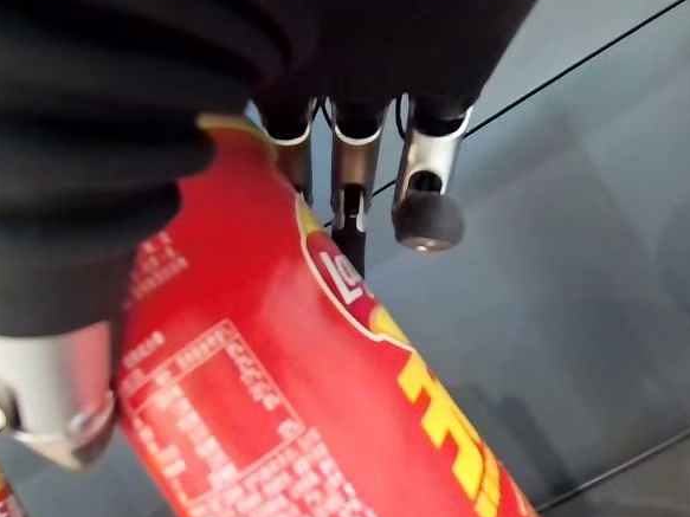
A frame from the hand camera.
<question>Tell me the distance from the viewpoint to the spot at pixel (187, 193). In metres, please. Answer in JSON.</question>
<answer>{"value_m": 0.080}</answer>
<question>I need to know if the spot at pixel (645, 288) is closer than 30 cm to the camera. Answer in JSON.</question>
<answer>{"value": true}</answer>
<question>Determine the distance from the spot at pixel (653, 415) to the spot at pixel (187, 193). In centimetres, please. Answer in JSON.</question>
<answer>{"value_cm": 27.0}</answer>
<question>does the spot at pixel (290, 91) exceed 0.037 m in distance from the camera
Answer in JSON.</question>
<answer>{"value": true}</answer>
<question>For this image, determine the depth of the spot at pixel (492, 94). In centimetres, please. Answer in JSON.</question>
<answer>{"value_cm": 25.2}</answer>
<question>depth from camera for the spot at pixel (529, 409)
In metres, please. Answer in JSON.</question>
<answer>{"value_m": 0.225}</answer>
